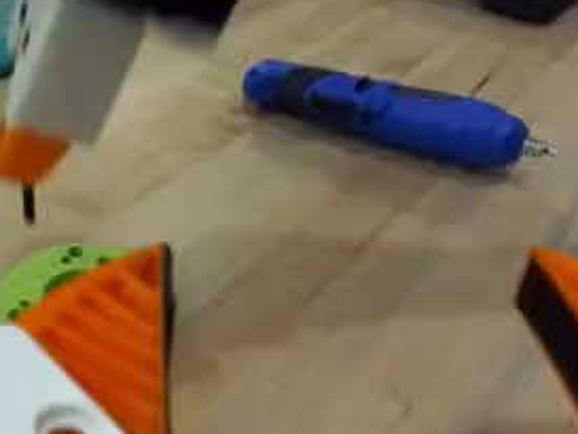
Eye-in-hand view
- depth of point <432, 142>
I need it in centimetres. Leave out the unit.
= 56.4
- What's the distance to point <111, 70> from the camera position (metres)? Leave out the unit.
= 0.261
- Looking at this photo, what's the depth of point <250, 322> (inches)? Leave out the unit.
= 16.6
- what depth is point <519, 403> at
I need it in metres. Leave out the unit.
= 0.400
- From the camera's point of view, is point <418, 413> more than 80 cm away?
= no
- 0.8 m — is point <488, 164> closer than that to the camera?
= yes
